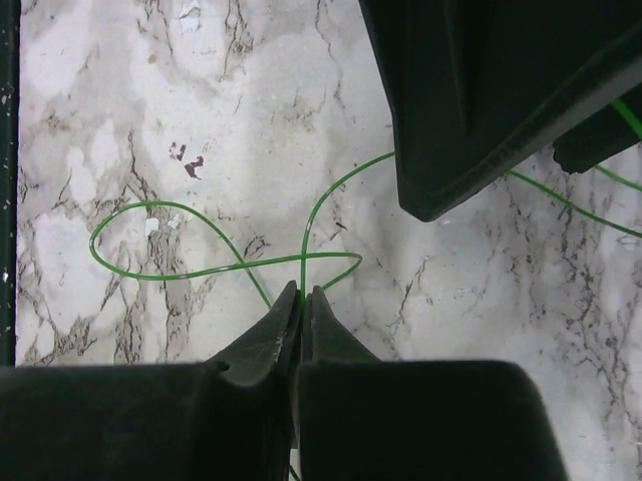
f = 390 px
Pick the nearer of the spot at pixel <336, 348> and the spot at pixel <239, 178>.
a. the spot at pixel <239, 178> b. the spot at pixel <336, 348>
b
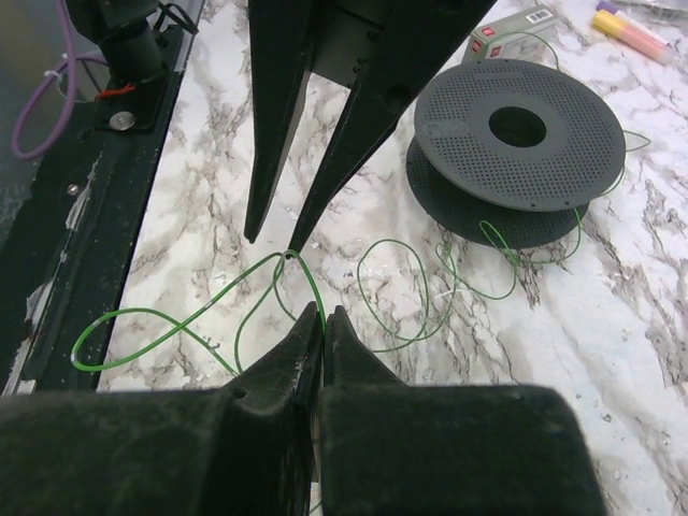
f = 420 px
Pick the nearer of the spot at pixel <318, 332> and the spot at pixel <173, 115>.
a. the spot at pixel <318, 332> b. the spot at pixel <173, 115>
a
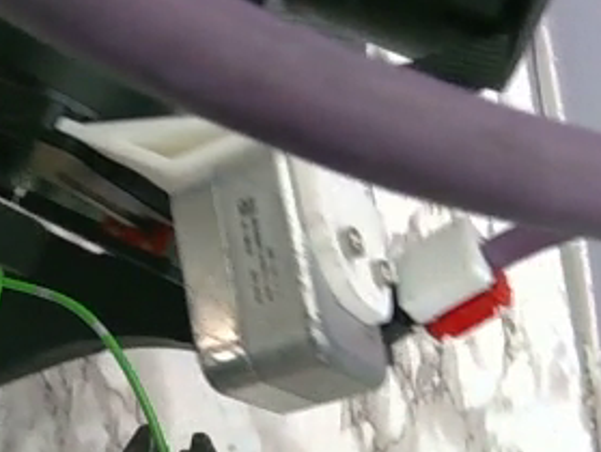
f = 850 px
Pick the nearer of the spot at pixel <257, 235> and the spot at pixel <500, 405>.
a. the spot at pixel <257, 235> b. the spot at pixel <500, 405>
a
